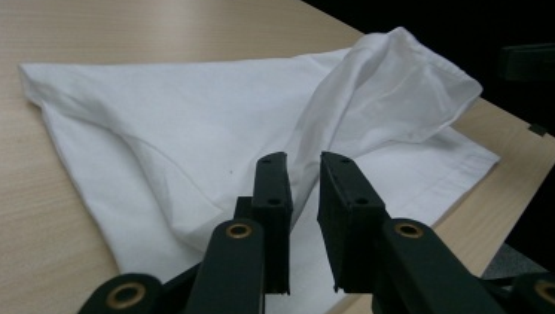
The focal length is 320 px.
1. What distance is the cloth seen at 207,118 from the camera at in millimeters? No need to be exact. Reply in plain English.
Estimated at 209 mm.
2. Figure out whether pixel 185,125 or pixel 450,167 is nearer the camera. Reply in plain English.
That would be pixel 185,125.
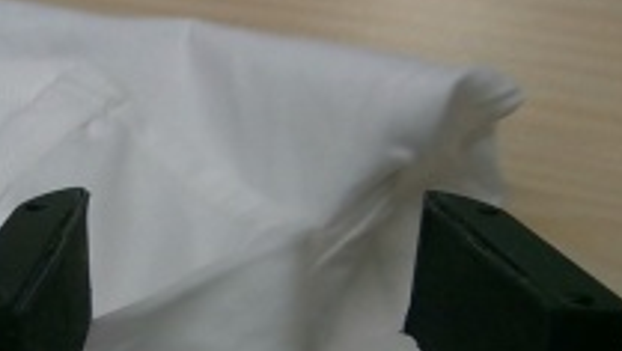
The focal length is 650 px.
3. What distance is pixel 522,31 from the camera at in millimeters? No need to be exact. Reply in plain English.
Estimated at 207 mm.
4. Figure out whether pixel 325,1 or pixel 358,292 is nearer the camera. Reply in plain English.
That would be pixel 358,292.
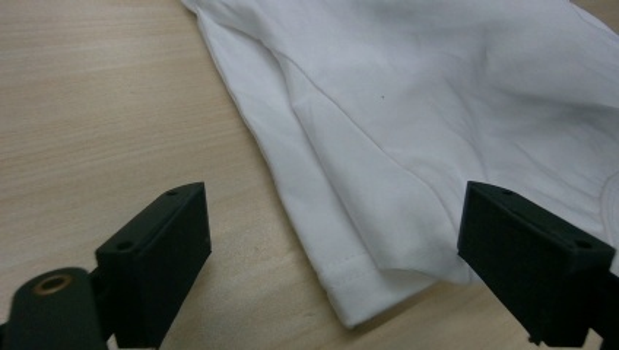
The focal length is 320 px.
5. What distance is pixel 300,25 from the camera at in millimeters? No need to be exact. Reply in plain English.
Estimated at 173 mm.
6. Figure out whether pixel 72,318 or the cloth seen at 409,146 is nearer the camera. Reply in plain English.
That would be pixel 72,318.
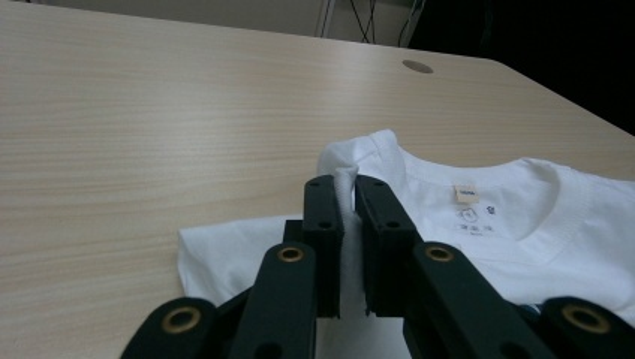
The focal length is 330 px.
7. What distance is pixel 99,292 from the camera at in millimeters? No need to be exact. Reply in plain English.
Estimated at 142 mm.
8. Figure out whether the collar label seen at 466,195 or pixel 113,235 is nearer the camera. Reply in plain English.
That would be pixel 113,235.
